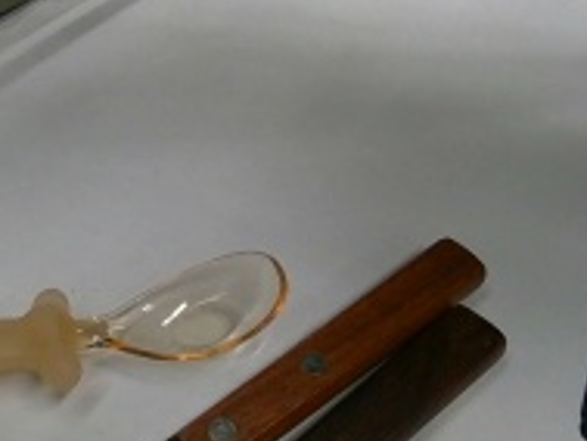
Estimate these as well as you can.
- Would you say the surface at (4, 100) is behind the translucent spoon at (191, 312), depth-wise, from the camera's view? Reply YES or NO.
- YES
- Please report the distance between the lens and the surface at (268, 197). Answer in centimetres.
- 20.9 centimetres
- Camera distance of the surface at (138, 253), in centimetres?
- 18.1 centimetres
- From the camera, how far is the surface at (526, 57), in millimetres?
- 304 millimetres
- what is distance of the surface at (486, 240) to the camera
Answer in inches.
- 8.4 inches
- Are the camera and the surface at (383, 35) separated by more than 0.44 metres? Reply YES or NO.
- NO
